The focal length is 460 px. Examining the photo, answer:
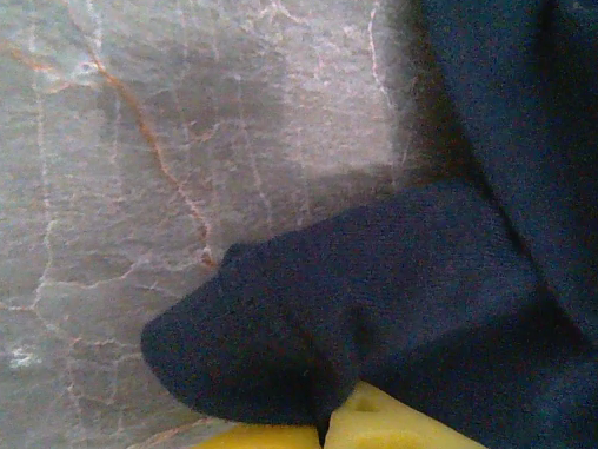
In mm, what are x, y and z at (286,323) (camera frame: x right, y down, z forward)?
(-2, 16, 76)

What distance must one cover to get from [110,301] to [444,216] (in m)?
0.06

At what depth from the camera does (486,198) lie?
0.269 ft

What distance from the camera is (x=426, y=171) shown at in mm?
92

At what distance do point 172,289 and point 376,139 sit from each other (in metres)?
0.05

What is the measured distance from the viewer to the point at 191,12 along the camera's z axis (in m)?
0.08

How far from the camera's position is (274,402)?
79 millimetres

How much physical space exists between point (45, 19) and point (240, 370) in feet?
0.21

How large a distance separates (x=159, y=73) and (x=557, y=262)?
7.5 cm

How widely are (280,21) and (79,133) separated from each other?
1.52 inches

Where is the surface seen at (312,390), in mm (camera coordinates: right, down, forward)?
(2, 29, 80)

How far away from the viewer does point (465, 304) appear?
0.08 meters

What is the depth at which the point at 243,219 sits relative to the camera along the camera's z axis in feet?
0.28

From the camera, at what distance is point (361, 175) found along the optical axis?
9.0 cm

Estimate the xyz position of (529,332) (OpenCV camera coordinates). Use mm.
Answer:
(44, 21, 85)

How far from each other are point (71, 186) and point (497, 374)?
0.277 feet

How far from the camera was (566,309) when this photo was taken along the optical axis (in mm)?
78

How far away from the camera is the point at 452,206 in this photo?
81 mm
